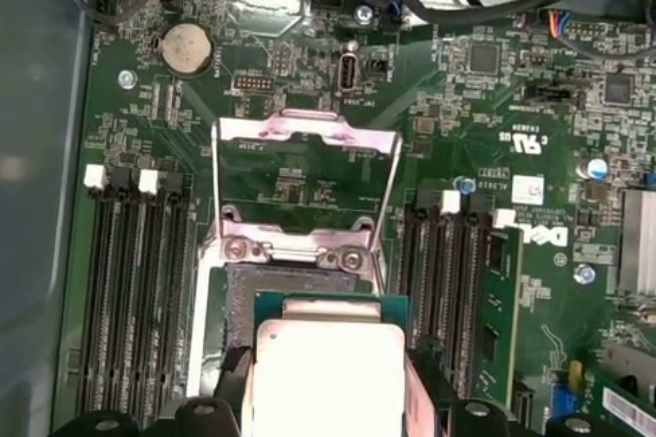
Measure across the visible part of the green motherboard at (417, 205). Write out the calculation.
Physical size ≈ 22.7 cm
Edges: (76, 203), (624, 207)
Size in the image = √((624 - 76)² + (207 - 203)²) = 548 px
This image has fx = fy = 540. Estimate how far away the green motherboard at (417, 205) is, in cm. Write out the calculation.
Distance from the camera = focal length × physical size / size in the image = 540 × 22.7 / 548 = 22.4 cm
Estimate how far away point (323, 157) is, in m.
0.221
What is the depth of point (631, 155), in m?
0.224
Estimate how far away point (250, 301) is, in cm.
21.1
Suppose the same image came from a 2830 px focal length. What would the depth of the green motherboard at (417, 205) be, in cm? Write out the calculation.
Distance from the camera = focal length × physical size / size in the image = 2830 × 22.7 / 548 = 117.2 cm
